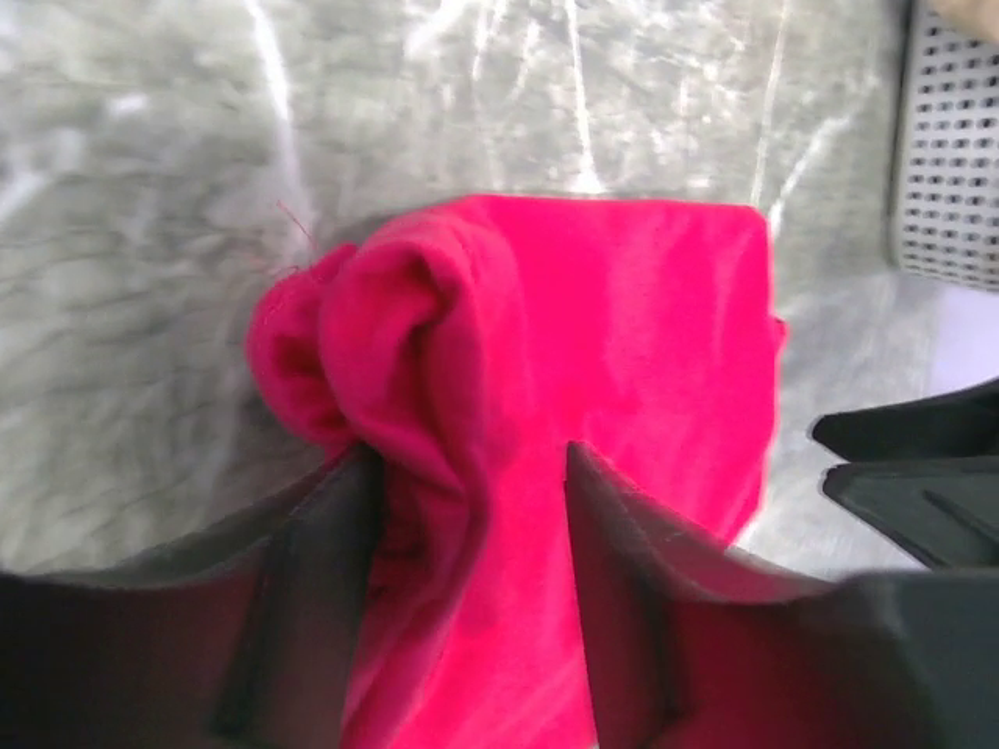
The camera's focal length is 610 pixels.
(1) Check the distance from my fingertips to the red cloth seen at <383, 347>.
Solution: 3.3 centimetres
